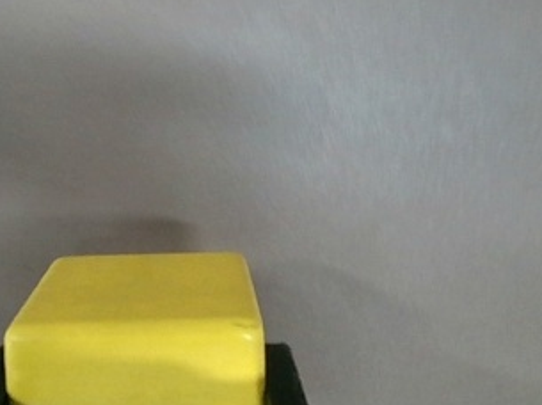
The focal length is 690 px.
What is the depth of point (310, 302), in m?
0.206
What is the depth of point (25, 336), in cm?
13.5
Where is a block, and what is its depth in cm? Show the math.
Pixel: (135, 350)
Edge pixels: (13, 401), (262, 401)
Span in pixels = 262 − 13 = 249 px
Real span ≈ 4.8 cm
Distance = focal length × real span ÷ span in pixels = 690 × 4.8 ÷ 249 = 13.3 cm
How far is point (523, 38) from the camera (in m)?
0.202
